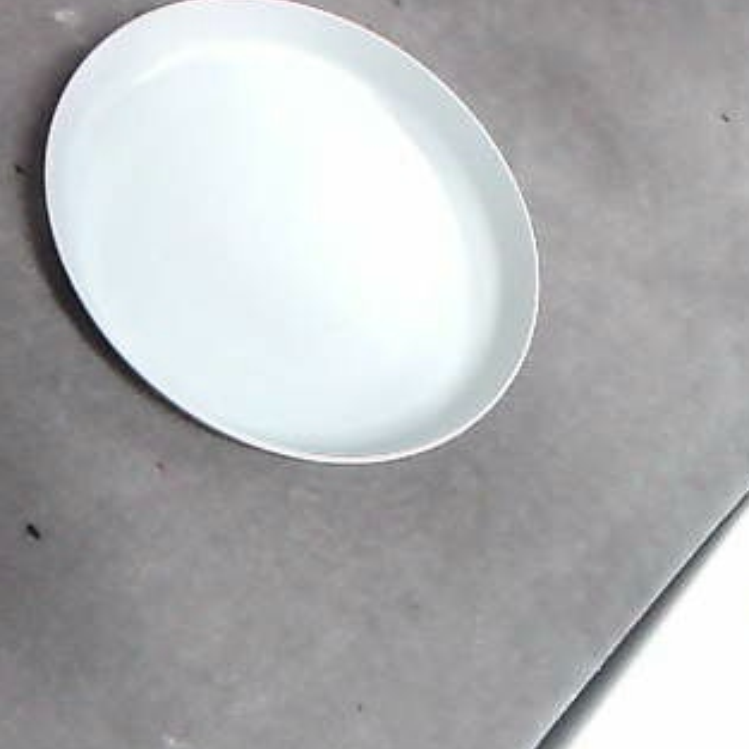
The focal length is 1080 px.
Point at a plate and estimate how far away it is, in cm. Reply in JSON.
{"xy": [293, 226], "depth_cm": 39.9}
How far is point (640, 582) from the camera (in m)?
0.406
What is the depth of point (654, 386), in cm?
44.9
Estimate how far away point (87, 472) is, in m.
0.331
